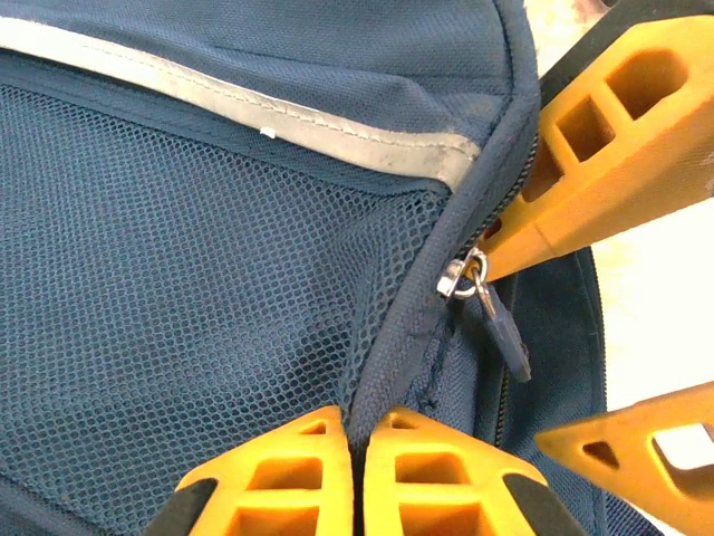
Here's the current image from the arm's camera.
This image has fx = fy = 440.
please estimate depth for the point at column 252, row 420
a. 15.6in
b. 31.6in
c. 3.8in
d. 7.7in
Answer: c
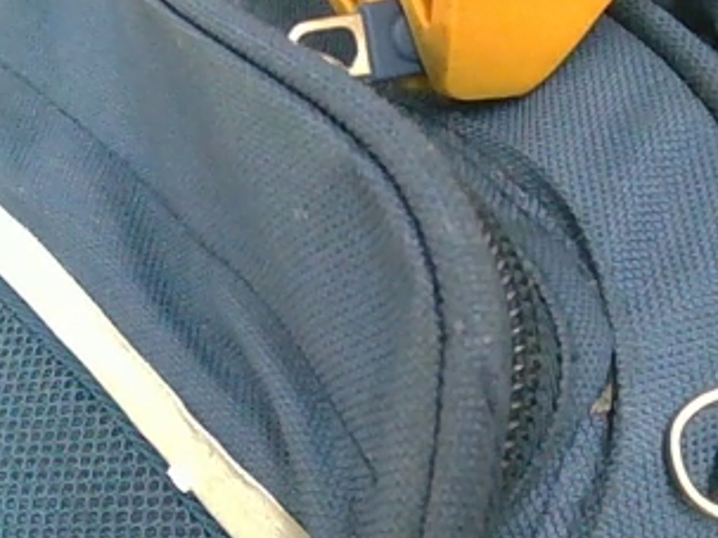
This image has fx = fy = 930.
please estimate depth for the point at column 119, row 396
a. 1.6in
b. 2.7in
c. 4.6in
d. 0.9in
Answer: c
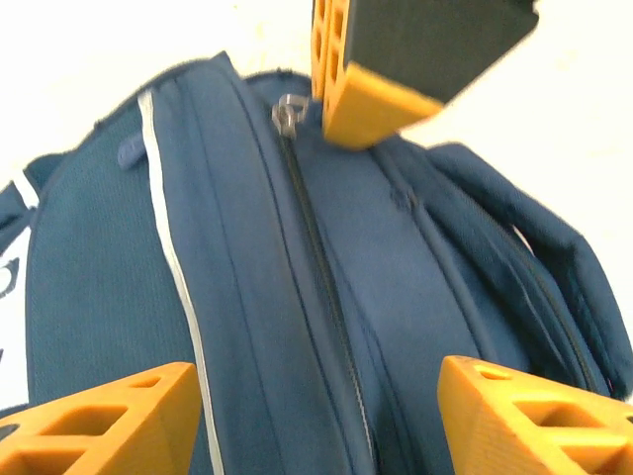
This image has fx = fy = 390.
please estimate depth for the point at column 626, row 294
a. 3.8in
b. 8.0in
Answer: b
